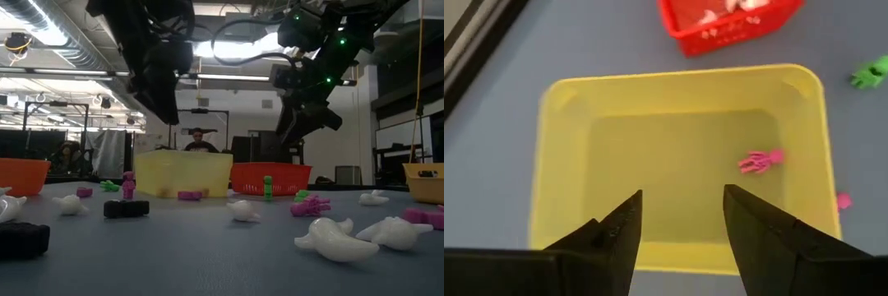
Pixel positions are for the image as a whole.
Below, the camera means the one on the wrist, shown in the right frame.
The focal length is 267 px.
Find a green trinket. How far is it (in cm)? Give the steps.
Pixel: (872, 72)
Opposite edges: (867, 63), (880, 82)
Span in pixels = sqrt((880 - 867)^2 + (82 - 63)^2) = 23 px
True span: about 1.8 cm
Distance from the camera = focal length * true span / span in pixels = 267 * 1.8 / 23 = 20.9 cm
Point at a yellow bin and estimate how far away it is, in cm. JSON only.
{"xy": [683, 156], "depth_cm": 23.2}
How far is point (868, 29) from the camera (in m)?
0.23
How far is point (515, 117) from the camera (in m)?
0.27
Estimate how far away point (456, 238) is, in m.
0.25
